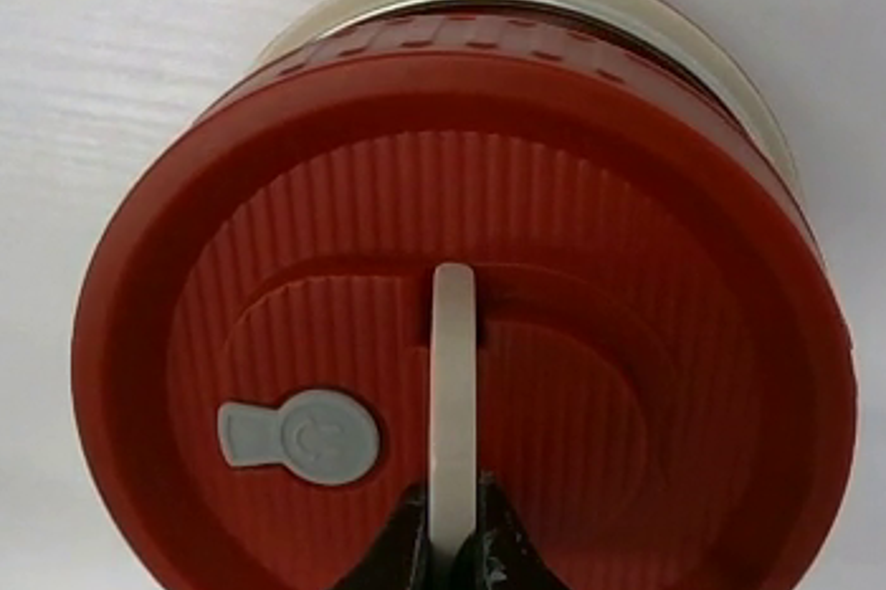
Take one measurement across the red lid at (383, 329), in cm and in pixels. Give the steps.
Actual size ≈ 10.8 cm
Endpoints: (78, 310), (849, 359)
Size in the image = sqrt((849 - 78)^2 + (359 - 310)^2) = 773 px
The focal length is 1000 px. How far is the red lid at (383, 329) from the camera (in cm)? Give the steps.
Depth = focal length * actual size / size in the image = 1000 * 10.8 / 773 = 14.0 cm
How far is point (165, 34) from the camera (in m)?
0.213
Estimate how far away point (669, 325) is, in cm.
13.7
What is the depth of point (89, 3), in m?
0.212
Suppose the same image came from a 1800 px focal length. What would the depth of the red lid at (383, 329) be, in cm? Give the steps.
Depth = focal length * actual size / size in the image = 1800 * 10.8 / 773 = 25.1 cm
